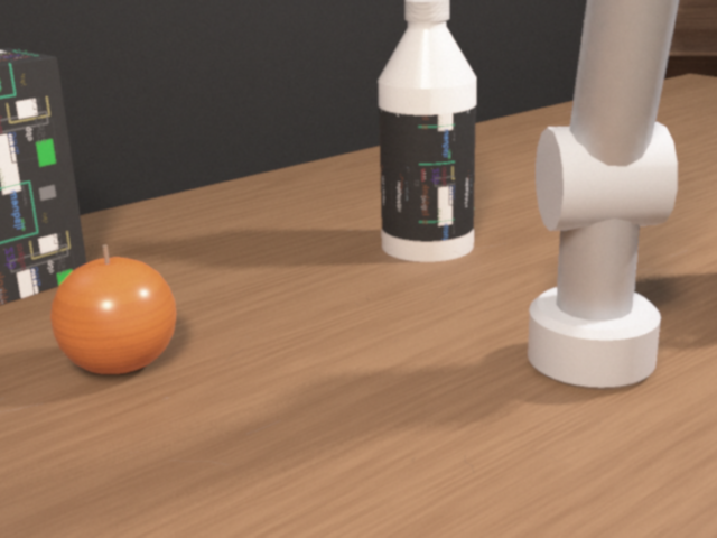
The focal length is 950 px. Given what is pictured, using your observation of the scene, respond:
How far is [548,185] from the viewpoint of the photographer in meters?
0.484

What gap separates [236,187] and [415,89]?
27.7 centimetres

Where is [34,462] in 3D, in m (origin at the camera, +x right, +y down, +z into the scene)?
(-0.153, 0.091, 0.448)

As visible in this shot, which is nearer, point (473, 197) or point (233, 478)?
point (233, 478)

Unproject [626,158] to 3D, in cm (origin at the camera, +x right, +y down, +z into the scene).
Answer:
(12.9, -5.3, 45.6)

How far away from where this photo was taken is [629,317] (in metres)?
0.495

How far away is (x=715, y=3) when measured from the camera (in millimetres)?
1840

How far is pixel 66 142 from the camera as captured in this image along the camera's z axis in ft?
2.063

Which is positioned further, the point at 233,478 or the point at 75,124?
the point at 75,124

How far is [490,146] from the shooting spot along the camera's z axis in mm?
973

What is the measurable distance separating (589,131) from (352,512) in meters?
0.210

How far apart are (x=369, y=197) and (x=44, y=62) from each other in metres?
0.309

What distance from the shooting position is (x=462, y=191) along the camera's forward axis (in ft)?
2.179

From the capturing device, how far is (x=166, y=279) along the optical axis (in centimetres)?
65.8

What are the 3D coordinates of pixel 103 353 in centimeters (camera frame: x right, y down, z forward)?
(-13.4, 4.5, 49.9)

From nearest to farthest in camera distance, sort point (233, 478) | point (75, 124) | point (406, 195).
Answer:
point (233, 478), point (406, 195), point (75, 124)

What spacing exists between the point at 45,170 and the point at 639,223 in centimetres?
37.9

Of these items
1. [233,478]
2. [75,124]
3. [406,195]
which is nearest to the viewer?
[233,478]

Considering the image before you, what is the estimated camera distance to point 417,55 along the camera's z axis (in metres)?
0.634

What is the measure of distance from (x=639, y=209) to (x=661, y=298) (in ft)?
0.506

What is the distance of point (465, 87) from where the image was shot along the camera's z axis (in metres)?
0.639

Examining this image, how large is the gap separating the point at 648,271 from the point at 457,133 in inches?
6.31
